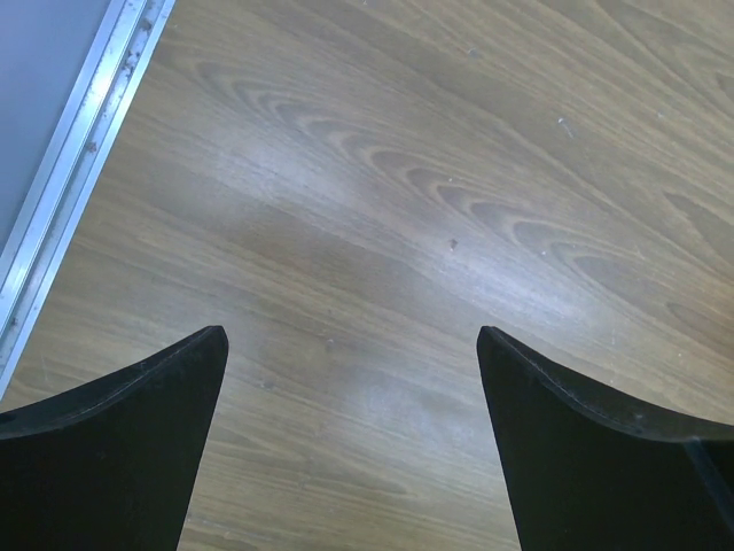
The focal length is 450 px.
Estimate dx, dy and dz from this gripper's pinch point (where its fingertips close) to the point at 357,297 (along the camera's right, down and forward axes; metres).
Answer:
(-0.002, -0.007, 0.158)

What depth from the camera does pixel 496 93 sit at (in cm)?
30.4

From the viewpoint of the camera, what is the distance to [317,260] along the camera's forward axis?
11.72 inches

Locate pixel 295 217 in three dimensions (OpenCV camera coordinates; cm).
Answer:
(-4.8, -4.1, 29.1)

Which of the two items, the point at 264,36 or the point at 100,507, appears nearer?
the point at 100,507

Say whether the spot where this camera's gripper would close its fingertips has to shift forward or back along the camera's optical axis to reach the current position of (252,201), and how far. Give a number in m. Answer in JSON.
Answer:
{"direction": "forward", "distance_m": 0.135}

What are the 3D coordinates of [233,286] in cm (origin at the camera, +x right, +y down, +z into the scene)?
(-8.8, 0.3, 29.0)

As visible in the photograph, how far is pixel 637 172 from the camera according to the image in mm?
334

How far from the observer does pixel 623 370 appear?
35.9 cm

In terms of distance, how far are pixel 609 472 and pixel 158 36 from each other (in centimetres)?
30.4

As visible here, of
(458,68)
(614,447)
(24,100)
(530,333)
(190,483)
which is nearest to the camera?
(614,447)

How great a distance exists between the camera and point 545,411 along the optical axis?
0.094 meters

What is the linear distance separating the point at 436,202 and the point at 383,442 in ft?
0.578

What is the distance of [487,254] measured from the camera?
1.051ft

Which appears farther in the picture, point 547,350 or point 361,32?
point 547,350

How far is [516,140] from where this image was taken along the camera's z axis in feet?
1.023

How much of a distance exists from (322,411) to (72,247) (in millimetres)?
190

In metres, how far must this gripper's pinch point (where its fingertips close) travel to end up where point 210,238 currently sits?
0.170

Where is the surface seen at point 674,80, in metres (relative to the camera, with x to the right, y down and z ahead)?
(0.226, -0.148, 0.329)

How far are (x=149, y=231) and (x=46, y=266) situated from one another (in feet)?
0.215

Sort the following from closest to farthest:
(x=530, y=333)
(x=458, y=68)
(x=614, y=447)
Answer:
(x=614, y=447)
(x=458, y=68)
(x=530, y=333)

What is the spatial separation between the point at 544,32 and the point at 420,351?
23.6cm

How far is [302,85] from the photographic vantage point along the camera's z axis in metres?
0.279

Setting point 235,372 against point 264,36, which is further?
point 235,372

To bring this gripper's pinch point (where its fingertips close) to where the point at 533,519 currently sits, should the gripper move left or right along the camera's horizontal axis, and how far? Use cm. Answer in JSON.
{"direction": "right", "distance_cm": 4.4}

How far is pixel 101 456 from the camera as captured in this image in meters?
0.082

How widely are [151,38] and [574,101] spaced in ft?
0.914
